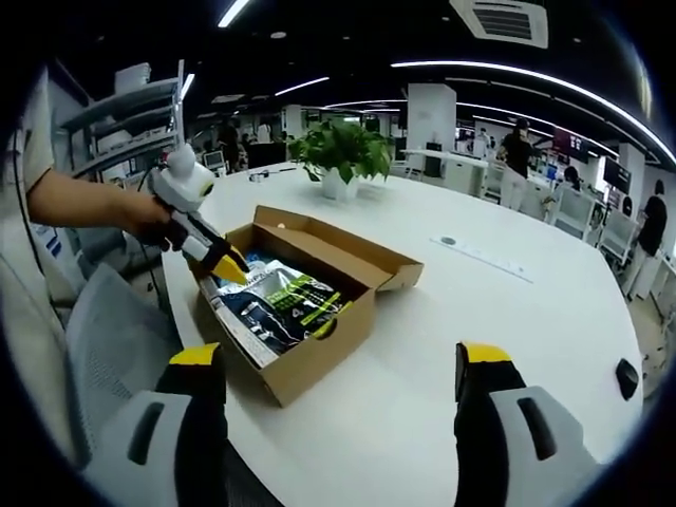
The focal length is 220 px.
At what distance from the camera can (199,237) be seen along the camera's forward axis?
0.24 meters

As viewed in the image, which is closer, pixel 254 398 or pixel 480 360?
pixel 480 360

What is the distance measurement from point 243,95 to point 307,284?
23.075 ft

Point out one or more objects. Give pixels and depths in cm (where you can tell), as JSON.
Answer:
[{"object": "table", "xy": [486, 306], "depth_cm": 32.4}, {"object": "pouch", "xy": [277, 301], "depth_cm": 26.7}, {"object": "potted plant", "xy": [343, 153], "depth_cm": 68.8}, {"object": "box", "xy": [312, 370], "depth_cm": 20.9}, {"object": "grey chair", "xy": [100, 338]}]

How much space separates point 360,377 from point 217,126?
7.02 metres

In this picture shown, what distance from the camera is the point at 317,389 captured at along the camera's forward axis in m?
0.22

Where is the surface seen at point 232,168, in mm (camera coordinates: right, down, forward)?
(-2650, -2019, 4846)

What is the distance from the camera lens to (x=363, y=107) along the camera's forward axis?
544.9cm

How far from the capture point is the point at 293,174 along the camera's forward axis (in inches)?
51.45

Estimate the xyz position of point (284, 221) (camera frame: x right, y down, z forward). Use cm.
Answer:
(-12.1, -6.3, 48.3)

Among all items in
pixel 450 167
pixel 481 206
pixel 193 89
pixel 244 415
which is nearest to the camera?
pixel 244 415

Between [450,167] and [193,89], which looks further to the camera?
[193,89]

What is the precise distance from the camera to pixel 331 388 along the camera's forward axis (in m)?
0.23

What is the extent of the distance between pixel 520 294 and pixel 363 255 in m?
0.35

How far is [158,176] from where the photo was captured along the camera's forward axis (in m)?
0.20

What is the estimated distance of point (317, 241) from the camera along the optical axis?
0.46m

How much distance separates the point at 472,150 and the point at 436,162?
1.10 meters

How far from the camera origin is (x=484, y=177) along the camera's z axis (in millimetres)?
2462
